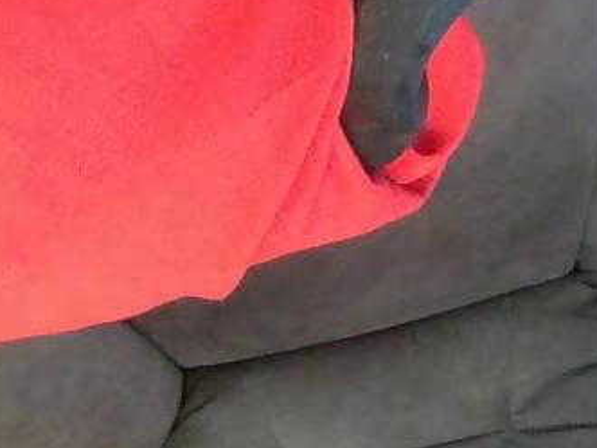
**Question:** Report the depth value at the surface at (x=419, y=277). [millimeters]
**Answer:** approximately 723 millimeters

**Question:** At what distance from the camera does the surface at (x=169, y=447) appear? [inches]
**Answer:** approximately 32.9 inches

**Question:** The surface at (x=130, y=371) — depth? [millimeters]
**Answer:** approximately 753 millimeters

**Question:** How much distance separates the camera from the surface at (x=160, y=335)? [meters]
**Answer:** approximately 0.777 meters

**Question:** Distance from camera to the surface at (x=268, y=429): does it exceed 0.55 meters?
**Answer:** yes

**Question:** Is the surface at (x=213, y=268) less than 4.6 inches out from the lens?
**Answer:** yes

